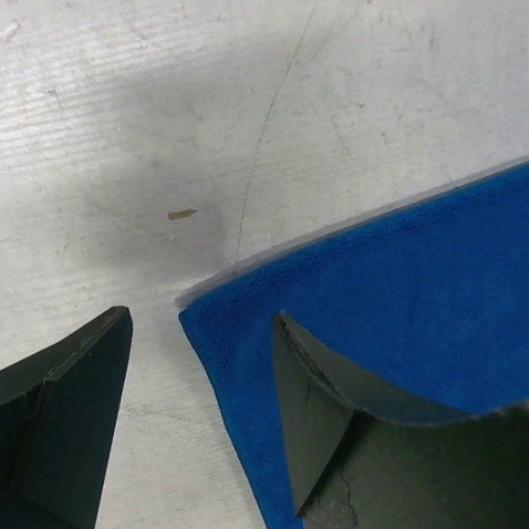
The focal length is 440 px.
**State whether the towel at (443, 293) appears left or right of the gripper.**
Right

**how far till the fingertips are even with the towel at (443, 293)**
1.9 inches

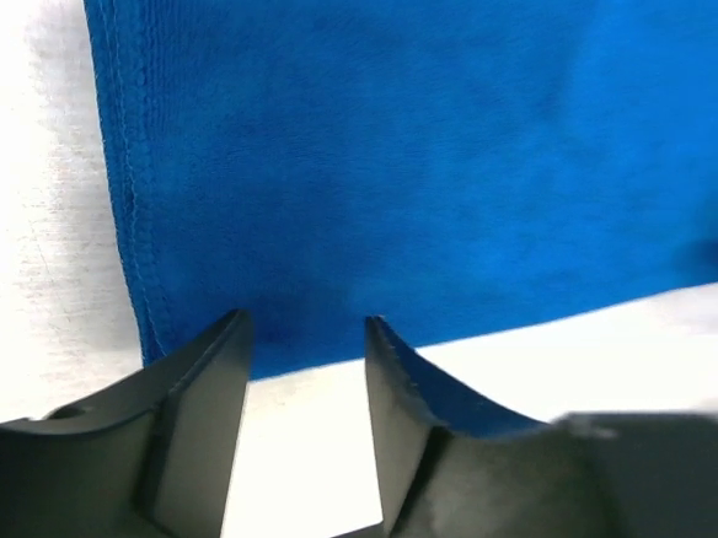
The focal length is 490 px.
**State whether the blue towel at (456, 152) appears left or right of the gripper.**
Right

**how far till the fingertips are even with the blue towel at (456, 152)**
2.3 inches

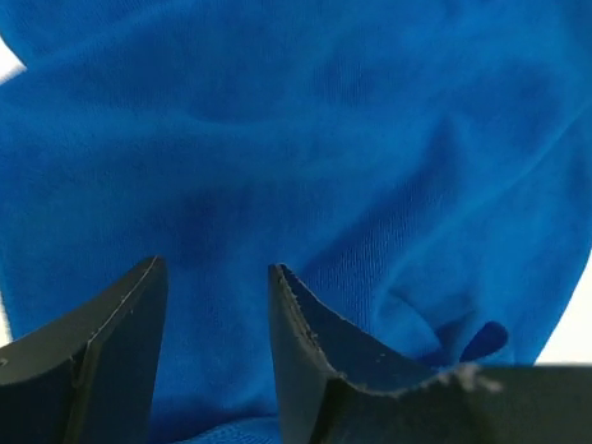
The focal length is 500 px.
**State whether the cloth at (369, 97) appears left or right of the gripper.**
Right

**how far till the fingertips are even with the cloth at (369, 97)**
3.3 inches

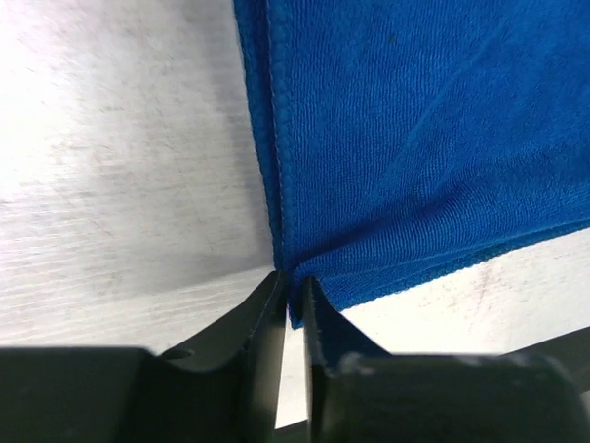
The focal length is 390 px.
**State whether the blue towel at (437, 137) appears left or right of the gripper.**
Right

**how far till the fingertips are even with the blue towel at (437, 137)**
1.7 inches

